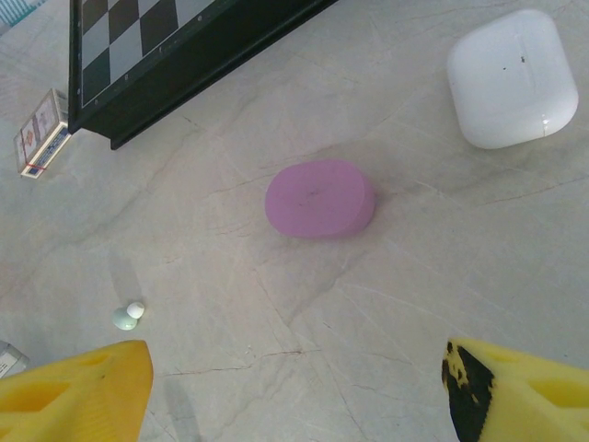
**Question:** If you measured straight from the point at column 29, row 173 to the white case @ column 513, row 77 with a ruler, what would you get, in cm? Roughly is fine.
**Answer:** Approx. 47 cm.

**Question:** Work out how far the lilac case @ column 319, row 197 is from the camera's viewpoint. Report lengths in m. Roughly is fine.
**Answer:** Approx. 0.18 m.

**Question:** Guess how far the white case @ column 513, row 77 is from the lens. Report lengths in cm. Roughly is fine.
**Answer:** Approx. 15 cm.

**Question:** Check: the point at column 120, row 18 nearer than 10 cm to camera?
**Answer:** No.

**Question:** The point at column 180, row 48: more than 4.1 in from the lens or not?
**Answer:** Yes.

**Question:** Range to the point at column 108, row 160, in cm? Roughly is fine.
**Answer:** Approx. 35 cm.

